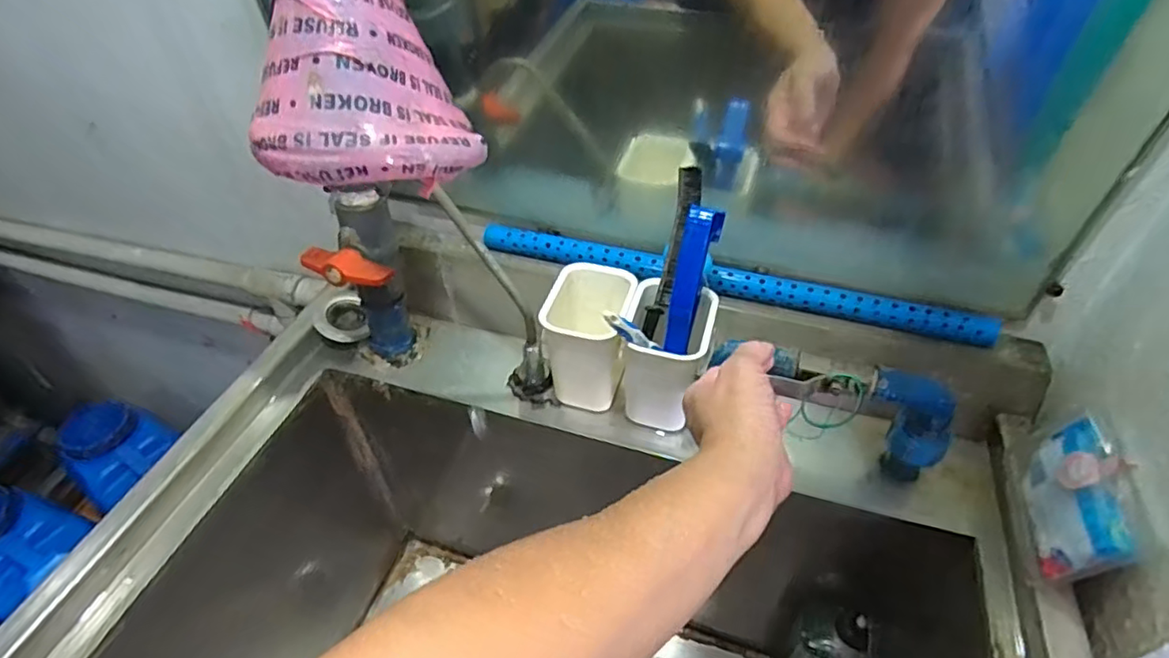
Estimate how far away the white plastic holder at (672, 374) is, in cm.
53.7
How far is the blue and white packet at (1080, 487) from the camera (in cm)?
42.9
